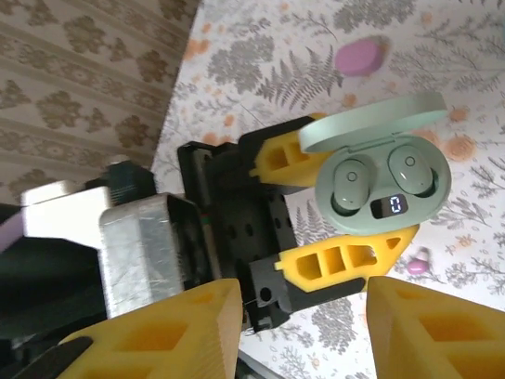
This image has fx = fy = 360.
1. Could you tell me the width of the pale green charging case? A rough figure will do.
About 2 inches, judging by the image.
2. Distance of the pale green charging case from the lens? A rough figure will do.
Estimated at 6 inches.
